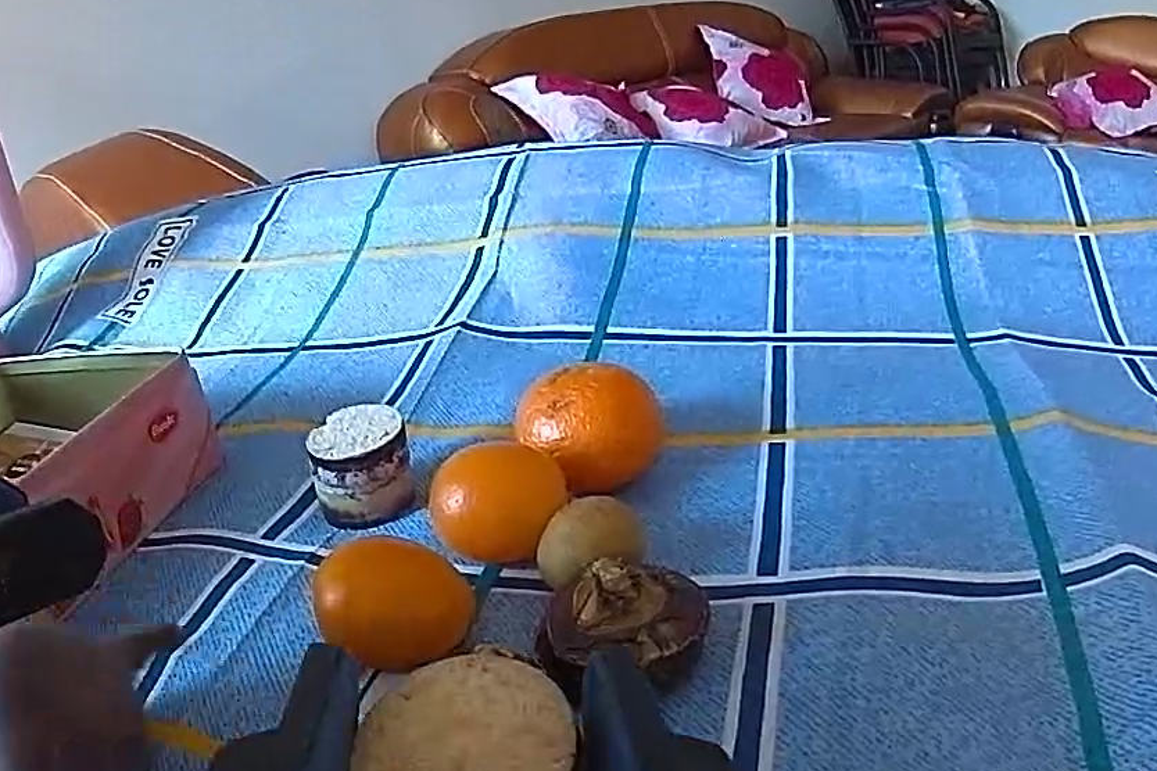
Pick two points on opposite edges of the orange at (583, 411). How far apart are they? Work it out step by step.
True size ≈ 4.2 cm
Edges: (546, 374), (643, 471)
Size in the image = √((643 − 546)² + (471 − 374)²) = 137 px
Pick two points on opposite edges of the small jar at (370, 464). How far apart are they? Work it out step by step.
True size ≈ 3.1 cm
Edges: (313, 476), (410, 456)
Size in the image = √((410 − 313)² + (476 − 456)²) = 99 px
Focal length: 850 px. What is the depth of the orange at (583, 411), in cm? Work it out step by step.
Depth = focal length × true size ÷ size in the image = 850 × 4.2 ÷ 137 = 26.1 cm
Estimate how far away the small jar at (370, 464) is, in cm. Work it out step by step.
Depth = focal length × true size ÷ size in the image = 850 × 3.1 ÷ 99 = 26.6 cm
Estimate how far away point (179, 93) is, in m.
2.244
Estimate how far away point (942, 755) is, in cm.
14.8
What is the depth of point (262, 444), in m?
0.335
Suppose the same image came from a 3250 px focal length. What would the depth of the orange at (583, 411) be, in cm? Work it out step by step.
Depth = focal length × true size ÷ size in the image = 3250 × 4.2 ÷ 137 = 99.6 cm
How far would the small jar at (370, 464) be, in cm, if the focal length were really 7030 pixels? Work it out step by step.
Depth = focal length × true size ÷ size in the image = 7030 × 3.1 ÷ 99 = 220.1 cm
